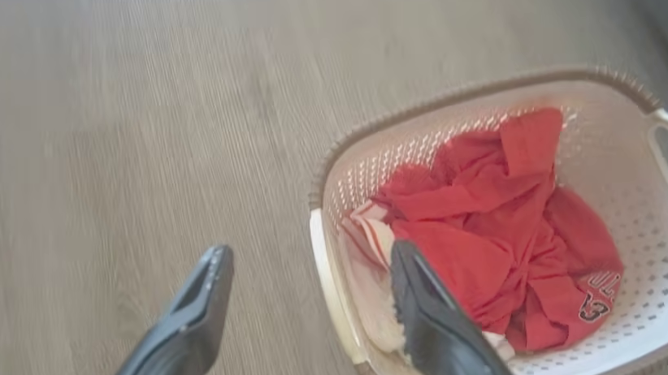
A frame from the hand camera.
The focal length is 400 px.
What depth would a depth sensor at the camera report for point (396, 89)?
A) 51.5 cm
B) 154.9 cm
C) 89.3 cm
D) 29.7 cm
A) 51.5 cm
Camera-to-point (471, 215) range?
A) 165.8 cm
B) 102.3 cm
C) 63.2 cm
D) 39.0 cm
D) 39.0 cm
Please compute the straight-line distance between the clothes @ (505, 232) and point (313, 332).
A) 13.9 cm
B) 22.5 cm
B) 22.5 cm
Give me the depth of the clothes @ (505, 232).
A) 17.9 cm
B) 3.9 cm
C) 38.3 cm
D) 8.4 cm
C) 38.3 cm
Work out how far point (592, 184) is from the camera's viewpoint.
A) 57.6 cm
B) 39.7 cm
B) 39.7 cm
